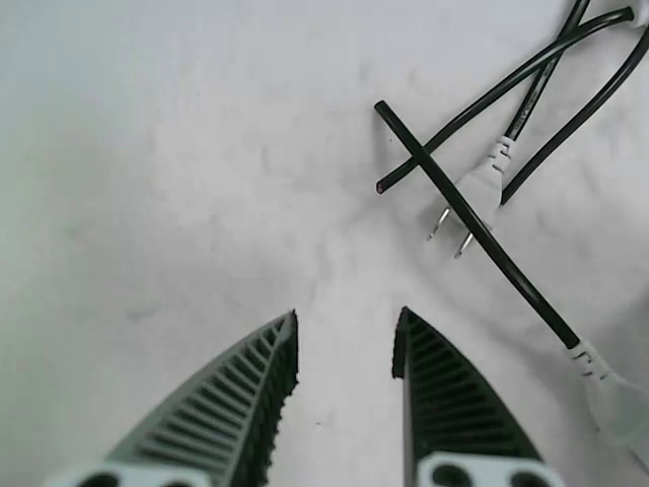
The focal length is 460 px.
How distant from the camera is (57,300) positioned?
18.5 cm

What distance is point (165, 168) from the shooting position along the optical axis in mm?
183

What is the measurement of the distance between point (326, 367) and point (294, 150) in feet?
0.272

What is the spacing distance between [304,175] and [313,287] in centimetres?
4.3

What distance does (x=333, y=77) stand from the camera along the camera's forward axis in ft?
0.584

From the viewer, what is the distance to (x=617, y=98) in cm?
16.5

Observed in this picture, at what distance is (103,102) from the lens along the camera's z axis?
18.8 centimetres

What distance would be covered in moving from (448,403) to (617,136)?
0.127 metres

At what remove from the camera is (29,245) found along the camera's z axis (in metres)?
0.187

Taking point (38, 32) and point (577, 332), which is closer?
point (577, 332)

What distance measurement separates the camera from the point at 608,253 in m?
0.164

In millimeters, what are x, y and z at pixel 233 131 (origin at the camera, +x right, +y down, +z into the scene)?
(-32, -42, 181)

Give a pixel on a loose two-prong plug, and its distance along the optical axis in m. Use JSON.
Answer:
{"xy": [478, 190], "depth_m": 0.166}

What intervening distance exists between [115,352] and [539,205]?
0.169 meters

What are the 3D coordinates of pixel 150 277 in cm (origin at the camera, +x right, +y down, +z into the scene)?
(-6.4, 1.5, 18.1)

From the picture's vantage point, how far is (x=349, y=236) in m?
0.173
